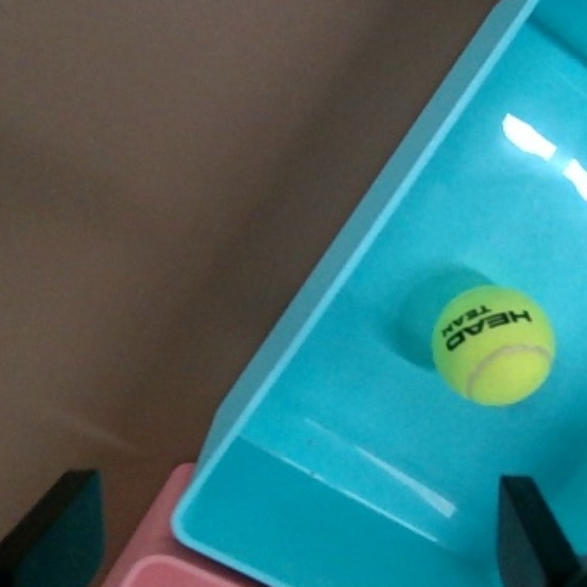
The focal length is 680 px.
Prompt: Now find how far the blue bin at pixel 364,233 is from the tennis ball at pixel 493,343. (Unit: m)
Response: The distance is about 0.100m.

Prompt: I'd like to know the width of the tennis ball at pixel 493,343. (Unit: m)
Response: 0.063m or so.

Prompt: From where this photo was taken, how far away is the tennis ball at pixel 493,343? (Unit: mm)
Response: 345mm from the camera.

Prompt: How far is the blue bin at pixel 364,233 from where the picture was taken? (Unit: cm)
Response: About 29.6cm from the camera.

